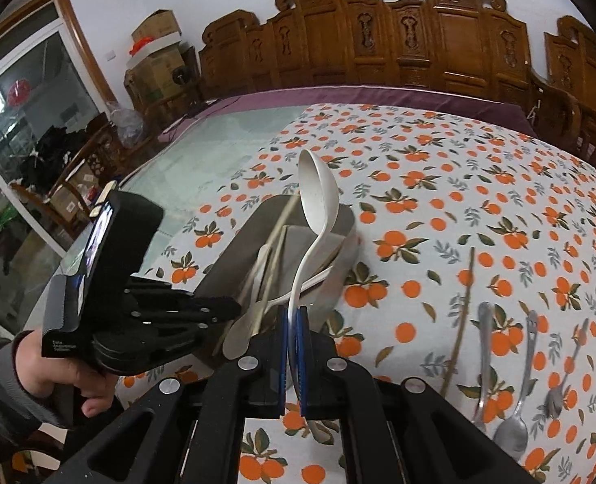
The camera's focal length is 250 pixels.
Depth comparison of the point at 474,358 and the point at 103,96: the farther is the point at 103,96.
The difference in camera distance, the point at 308,45 minus the point at 458,319, is 34.2 inches.
In this photo, of the point at 214,216 and the point at 180,103, the more distant one is the point at 180,103.
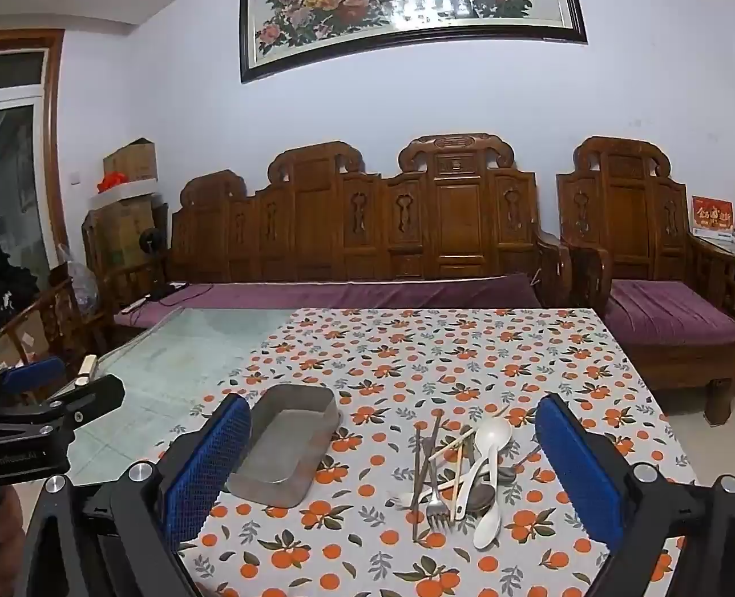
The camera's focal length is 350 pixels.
Depth comparison of the armchair @ 663,315 and the metal fork @ 436,507: the farther is the armchair.
The difference in camera distance, the point at 572,144 minus the point at 464,517, is 37.0 inches.
In this photo, of the point at 663,240 and the point at 409,524, the more distant one is the point at 663,240.
